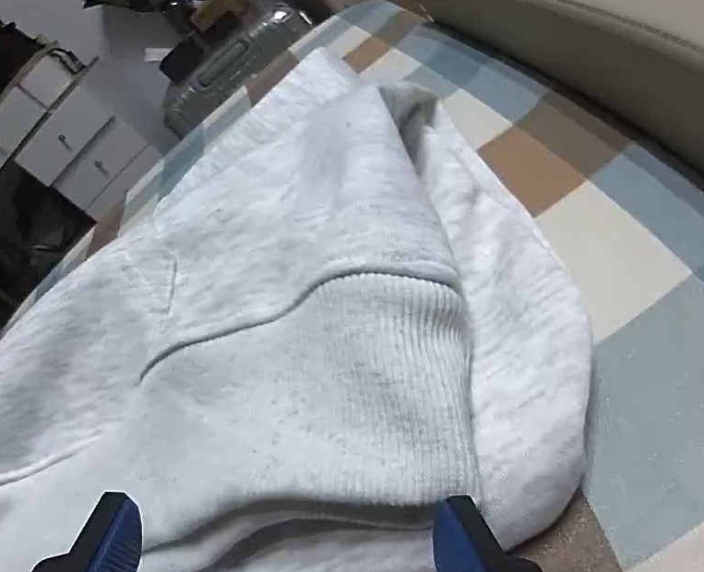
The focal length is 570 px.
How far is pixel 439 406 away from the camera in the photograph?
126 mm

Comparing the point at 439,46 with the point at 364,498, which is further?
the point at 439,46

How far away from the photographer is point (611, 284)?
0.170 meters

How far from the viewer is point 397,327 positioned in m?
0.135

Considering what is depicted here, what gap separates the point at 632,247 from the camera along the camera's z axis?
0.173 metres

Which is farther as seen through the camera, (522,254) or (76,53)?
(76,53)

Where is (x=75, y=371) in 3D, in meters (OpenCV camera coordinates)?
(-0.105, 0.031, 0.197)

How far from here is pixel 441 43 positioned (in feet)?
1.170

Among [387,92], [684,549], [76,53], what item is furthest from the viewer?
[76,53]

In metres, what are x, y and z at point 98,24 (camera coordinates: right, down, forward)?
(-0.876, -0.975, 1.757)

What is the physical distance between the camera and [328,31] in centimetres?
54.2

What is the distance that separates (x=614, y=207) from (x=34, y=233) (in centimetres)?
209.5

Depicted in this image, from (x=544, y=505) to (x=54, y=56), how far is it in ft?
6.135

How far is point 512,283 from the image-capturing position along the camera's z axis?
15.7cm

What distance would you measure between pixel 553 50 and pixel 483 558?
8.75 inches

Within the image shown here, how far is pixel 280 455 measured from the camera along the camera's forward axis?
13.2 cm

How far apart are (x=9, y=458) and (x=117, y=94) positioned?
1798 mm

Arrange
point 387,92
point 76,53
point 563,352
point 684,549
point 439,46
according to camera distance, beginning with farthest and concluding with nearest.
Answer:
point 76,53
point 439,46
point 387,92
point 563,352
point 684,549

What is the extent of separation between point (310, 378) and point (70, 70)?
180.5 centimetres

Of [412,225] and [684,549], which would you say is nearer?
[684,549]

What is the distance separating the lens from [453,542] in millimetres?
100

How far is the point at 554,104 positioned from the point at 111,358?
0.221 meters

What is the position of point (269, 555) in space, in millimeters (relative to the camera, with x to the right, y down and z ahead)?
(-21, 73, 142)
